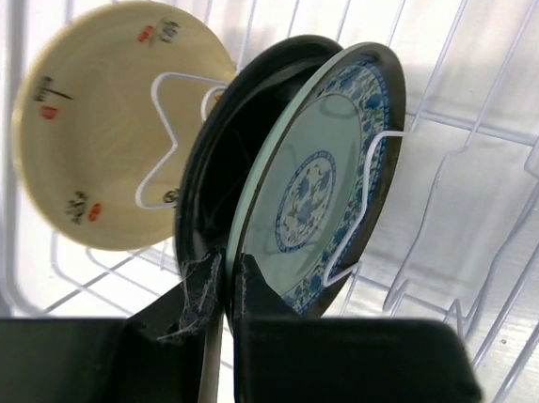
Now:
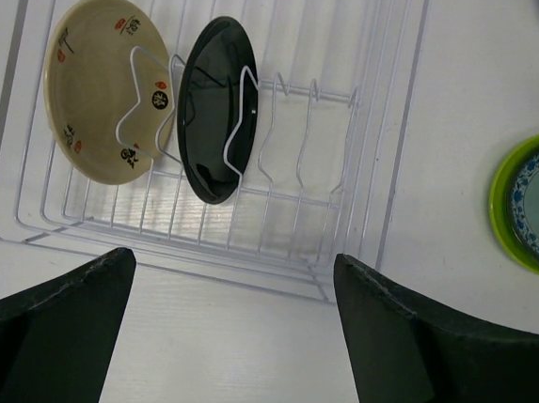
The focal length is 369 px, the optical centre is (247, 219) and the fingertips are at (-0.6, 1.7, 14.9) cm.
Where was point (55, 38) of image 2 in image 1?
[24, 98]
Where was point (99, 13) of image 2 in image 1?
[105, 30]
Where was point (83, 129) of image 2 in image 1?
[102, 187]
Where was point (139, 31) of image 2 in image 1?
[180, 35]
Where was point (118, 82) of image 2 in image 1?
[150, 117]
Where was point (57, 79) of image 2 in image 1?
[44, 144]
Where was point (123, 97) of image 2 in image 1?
[159, 138]
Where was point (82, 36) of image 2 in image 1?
[83, 69]
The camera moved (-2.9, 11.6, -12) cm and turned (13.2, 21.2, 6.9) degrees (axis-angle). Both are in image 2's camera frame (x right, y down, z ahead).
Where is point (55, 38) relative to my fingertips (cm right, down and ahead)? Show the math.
Match in image 1: (24, 98)
Lens distortion: small
With the camera's turn undone = (24, 98) rotated by (-13.2, -21.2, -6.9) degrees = (-224, 205)
Shift in x = -224 - 55 = -279 px
Pixels from centre = -224 - 247 = -471 px
Depth = (focal length × move right - pixels from centre × move ahead) / shift = (369 × (-2.9) - (-471) × (-12)) / (-279) = (-1070.1 - 5652) / (-279) = -6722.1 / (-279) = 24.1 cm
Right of the camera ≈ -12.8 cm
Down from the camera ≈ -12.1 cm
From the fingertips = (right, down, depth) - fingertips = (-12.8, -12.1, 24.1) - (-0.6, 1.7, 14.9) = (-12.2, -13.8, 9.2) cm
Would closing now pinch that exact spot? no
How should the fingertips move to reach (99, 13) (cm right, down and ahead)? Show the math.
Match in image 1: (105, 30)
Lens distortion: small
With the camera's turn undone = (105, 30) rotated by (-13.2, -21.2, -6.9) degrees = (-86, 124)
Shift in x = -86 - 99 = -185 px
Pixels from centre = -86 - 247 = -333 px
Depth = (focal length × move right - pixels from centre × move ahead) / shift = (369 × (-2.9) - (-333) × (-12)) / (-185) = (-1070.1 - 3996) / (-185) = -5066.1 / (-185) = 27.4 cm
Right of the camera ≈ -11.2 cm
Down from the camera ≈ -15.6 cm
From the fingertips = (right, down, depth) - fingertips = (-11.2, -15.6, 27.4) - (-0.6, 1.7, 14.9) = (-10.6, -17.3, 12.5) cm
Would closing now pinch that exact spot? no
